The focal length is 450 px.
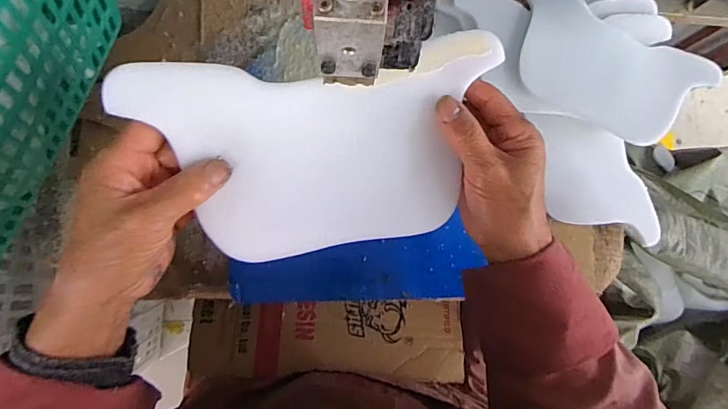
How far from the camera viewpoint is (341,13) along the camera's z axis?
0.208 metres

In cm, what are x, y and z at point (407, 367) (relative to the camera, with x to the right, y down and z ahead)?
(5.6, 21.0, 57.5)

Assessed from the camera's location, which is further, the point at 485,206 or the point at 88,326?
the point at 485,206

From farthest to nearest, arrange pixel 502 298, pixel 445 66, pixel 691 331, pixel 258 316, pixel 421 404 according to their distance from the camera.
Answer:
pixel 691 331 > pixel 258 316 > pixel 421 404 > pixel 502 298 > pixel 445 66

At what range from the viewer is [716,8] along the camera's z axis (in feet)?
2.627

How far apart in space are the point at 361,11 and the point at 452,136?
0.462 feet

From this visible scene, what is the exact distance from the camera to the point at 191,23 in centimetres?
52.4

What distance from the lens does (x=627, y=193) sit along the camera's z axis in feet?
1.781

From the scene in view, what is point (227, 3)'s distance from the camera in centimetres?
52.6

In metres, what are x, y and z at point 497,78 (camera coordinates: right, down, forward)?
(0.155, -0.146, 0.516)

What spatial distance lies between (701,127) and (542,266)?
4.251ft

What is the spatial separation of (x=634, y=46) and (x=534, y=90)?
13.7 cm

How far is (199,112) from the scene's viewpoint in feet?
0.937

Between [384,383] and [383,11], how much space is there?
40.8 cm

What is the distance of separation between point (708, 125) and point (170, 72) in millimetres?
1493

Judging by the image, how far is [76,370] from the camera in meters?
0.277

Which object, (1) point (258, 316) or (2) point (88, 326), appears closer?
(2) point (88, 326)

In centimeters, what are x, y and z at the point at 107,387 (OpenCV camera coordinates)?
(-16.8, 12.0, 29.2)

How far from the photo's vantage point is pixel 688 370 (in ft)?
2.733

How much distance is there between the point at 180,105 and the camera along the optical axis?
279 millimetres

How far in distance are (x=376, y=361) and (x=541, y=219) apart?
1.097 ft

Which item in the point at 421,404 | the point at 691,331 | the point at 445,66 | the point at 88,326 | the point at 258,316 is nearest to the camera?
the point at 88,326
